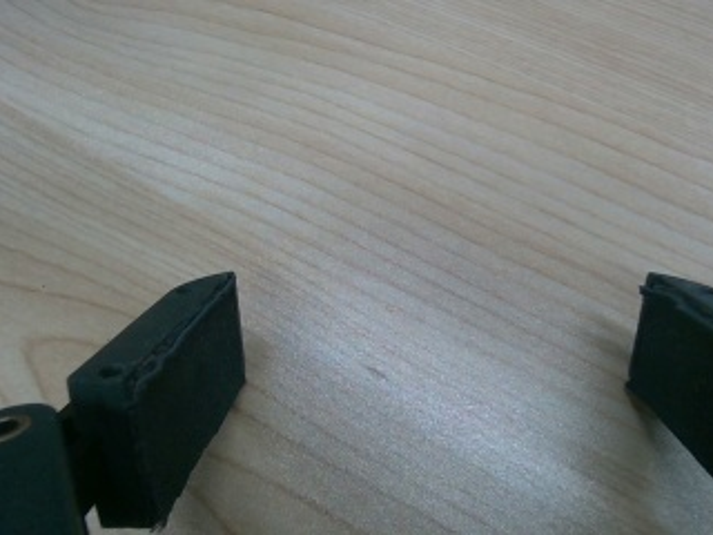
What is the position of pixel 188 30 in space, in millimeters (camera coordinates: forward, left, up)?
(157, 53, 75)

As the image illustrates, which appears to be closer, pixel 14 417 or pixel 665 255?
pixel 14 417

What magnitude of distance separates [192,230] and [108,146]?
3.9 cm

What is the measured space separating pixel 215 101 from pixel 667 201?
12.5cm

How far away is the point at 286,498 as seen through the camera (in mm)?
91

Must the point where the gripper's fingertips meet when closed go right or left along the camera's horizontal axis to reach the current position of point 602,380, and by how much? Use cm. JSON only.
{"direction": "right", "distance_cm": 3.3}

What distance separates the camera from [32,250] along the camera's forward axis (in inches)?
4.75

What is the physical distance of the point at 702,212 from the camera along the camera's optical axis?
113 mm

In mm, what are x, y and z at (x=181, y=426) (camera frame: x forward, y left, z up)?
(72, 25, -23)

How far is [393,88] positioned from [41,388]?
4.46 inches

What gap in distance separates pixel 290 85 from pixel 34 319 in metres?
0.09

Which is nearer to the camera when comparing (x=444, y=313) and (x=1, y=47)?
(x=444, y=313)

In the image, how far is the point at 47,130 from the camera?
0.14 m

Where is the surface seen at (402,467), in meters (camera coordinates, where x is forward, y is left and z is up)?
(0.092, -0.009, -0.038)

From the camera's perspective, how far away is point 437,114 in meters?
0.13

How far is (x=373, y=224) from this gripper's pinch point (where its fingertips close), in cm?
2.3

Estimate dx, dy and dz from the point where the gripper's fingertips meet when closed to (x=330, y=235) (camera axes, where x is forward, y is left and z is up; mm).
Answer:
(6, 24, 14)

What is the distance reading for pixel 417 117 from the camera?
13.4 centimetres

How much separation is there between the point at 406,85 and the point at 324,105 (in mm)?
25

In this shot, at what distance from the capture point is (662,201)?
0.12 metres

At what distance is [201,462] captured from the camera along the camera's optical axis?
0.10 meters

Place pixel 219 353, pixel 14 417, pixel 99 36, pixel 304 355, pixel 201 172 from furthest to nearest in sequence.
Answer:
pixel 99 36 > pixel 201 172 > pixel 304 355 > pixel 219 353 > pixel 14 417

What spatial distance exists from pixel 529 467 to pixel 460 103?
96 mm

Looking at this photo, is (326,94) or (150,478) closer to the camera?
(150,478)

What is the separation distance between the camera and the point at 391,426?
3.77 inches

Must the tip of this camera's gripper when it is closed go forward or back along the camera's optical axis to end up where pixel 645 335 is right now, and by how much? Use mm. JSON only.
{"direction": "back", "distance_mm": 33}

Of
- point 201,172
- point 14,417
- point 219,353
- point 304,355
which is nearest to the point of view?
point 14,417
